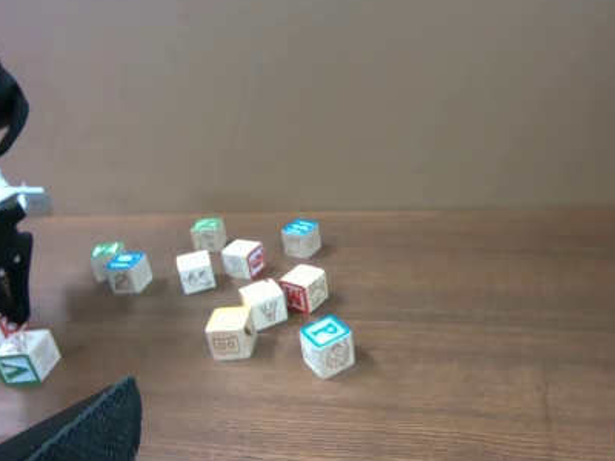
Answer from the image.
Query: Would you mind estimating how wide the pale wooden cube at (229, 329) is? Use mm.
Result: About 37 millimetres.
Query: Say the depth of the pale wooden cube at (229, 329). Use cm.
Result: 38.6 centimetres.
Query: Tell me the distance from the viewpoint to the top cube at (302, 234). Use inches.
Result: The top cube at (302, 234) sits about 20.8 inches away.
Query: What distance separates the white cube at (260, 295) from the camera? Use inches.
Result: Around 16.7 inches.
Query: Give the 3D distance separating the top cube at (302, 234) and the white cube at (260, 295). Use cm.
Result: 11.8 centimetres
